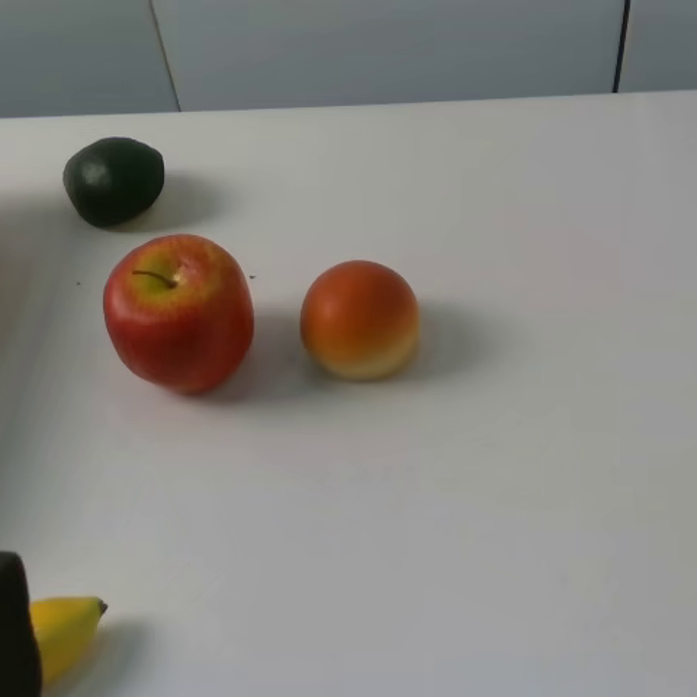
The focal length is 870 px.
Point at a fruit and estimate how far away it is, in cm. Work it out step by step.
Pixel: (177, 311)
Edges: (145, 243), (216, 384)
Size in the image = √((216 − 145)² + (384 − 243)²) = 158 px
Physical size ≈ 8.3 cm
Distance from the camera = focal length × physical size ÷ size in the image = 870 × 8.3 ÷ 158 = 45.7 cm
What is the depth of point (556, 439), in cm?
44.6
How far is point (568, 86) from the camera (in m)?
0.754
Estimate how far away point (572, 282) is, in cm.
51.7
